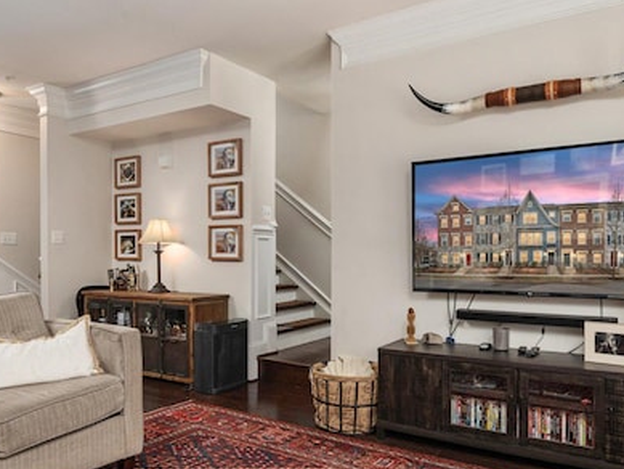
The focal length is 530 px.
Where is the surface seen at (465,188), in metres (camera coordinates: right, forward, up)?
(0.93, 3.15, 0.27)

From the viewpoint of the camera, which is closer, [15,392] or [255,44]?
[15,392]

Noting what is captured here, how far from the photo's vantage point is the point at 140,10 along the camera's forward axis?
351 centimetres

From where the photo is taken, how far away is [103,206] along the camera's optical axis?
5.62 metres

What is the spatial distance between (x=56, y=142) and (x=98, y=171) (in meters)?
0.49

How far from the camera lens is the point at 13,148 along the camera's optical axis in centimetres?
589

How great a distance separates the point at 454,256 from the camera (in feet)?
10.4

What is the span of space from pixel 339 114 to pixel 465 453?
236 centimetres

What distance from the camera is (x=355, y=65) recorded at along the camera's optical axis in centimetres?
375

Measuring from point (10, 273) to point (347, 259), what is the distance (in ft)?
13.2

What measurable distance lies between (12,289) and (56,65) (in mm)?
2620

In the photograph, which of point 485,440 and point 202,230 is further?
point 202,230

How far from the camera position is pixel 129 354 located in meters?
2.59

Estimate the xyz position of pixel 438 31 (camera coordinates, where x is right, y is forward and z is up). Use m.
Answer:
(0.81, 3.40, 1.28)

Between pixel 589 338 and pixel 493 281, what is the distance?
1.98ft

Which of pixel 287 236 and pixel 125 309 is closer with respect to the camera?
pixel 125 309

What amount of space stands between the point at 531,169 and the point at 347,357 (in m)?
1.63

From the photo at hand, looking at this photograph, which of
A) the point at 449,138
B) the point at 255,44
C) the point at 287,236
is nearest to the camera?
the point at 449,138

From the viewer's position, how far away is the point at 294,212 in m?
5.99

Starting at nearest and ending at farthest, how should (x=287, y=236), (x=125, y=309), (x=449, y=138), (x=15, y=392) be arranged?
(x=15, y=392) < (x=449, y=138) < (x=125, y=309) < (x=287, y=236)

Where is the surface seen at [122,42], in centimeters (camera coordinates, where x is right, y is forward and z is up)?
(-138, 403, 139)

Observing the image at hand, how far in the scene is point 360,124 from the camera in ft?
12.1

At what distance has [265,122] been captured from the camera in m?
4.74
